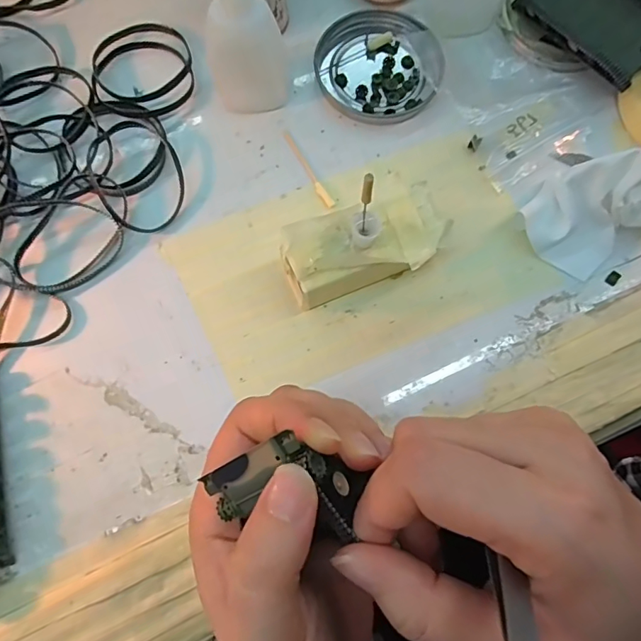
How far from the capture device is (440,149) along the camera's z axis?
0.29m

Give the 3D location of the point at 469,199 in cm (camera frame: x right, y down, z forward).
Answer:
(8.8, -7.1, 28.4)

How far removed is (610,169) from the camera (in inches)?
10.32

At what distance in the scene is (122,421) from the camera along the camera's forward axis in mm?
255

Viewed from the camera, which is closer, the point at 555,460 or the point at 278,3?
the point at 555,460

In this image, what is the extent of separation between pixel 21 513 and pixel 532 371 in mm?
274

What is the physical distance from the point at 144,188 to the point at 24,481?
171 millimetres

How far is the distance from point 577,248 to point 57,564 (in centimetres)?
32.0

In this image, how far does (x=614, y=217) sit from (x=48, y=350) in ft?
1.06

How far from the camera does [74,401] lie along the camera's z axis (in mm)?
257

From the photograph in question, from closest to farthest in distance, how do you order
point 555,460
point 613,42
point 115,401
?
point 555,460
point 115,401
point 613,42

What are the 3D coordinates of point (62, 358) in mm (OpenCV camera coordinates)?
(-140, 20, 263)

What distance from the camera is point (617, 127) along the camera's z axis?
301 millimetres

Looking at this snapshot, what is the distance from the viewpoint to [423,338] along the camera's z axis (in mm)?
267

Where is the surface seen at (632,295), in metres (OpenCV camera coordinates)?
(0.176, -0.014, 0.272)

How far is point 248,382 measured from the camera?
0.855 ft

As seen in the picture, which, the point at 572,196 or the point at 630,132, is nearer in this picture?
the point at 572,196

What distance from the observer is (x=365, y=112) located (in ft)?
0.98

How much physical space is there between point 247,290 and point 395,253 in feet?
0.28

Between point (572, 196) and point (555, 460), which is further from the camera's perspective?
point (572, 196)

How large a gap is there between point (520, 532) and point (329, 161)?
0.762 feet

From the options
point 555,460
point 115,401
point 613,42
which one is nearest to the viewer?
point 555,460

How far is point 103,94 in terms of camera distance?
0.975 ft
